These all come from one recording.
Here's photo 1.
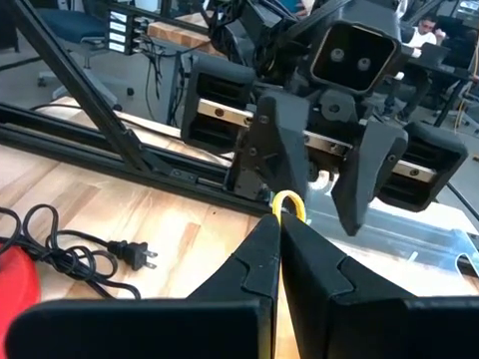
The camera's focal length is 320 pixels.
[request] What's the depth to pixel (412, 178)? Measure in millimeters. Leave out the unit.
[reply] 222
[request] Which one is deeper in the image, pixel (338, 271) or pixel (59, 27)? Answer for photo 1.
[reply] pixel (59, 27)
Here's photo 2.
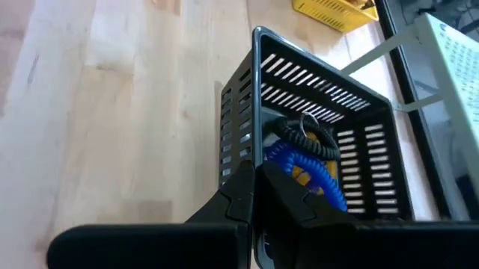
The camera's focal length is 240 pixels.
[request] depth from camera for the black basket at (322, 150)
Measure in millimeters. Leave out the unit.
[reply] 165
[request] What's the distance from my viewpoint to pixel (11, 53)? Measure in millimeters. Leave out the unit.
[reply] 204
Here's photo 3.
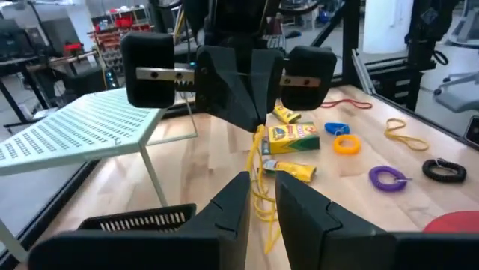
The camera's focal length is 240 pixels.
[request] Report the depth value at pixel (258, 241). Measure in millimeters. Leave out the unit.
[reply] 307
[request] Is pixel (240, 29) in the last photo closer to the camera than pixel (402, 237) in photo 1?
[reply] yes
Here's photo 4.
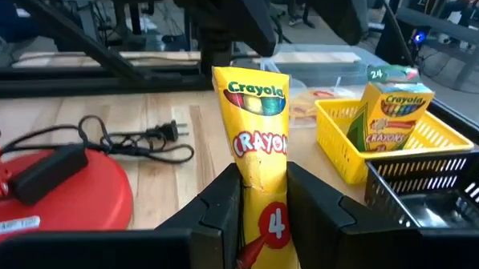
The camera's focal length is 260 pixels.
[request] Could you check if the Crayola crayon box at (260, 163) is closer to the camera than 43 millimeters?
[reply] no
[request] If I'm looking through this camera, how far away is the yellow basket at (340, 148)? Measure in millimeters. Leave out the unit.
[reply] 299
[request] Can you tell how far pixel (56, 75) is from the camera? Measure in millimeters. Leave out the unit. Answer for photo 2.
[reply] 215
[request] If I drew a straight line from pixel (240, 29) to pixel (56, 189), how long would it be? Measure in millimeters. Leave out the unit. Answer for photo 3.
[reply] 480
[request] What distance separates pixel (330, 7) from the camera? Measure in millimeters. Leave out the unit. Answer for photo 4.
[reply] 133
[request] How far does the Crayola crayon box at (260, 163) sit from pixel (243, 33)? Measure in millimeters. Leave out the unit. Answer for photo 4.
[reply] 65
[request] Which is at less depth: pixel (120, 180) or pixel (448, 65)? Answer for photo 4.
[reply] pixel (120, 180)
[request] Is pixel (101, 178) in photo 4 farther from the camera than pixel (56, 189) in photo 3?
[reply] no
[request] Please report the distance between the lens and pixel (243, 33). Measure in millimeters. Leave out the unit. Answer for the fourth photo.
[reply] 121
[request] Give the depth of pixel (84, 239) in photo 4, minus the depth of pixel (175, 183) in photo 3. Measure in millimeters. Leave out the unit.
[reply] -420
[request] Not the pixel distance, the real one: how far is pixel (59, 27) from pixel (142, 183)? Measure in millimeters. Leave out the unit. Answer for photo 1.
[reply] 2316
